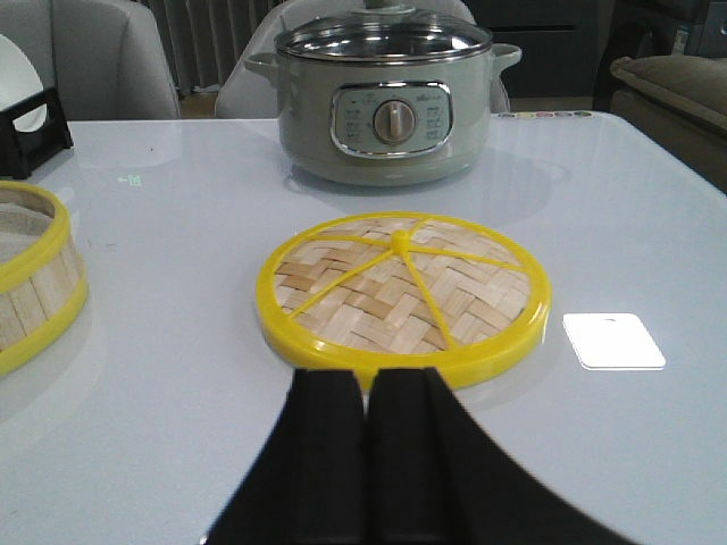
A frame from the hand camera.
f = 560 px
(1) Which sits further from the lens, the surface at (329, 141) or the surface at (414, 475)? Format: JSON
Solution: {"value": "surface at (329, 141)"}
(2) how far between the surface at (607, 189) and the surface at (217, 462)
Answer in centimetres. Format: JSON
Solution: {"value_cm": 50.0}
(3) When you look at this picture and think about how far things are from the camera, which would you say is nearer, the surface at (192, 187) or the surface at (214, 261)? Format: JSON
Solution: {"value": "surface at (214, 261)"}
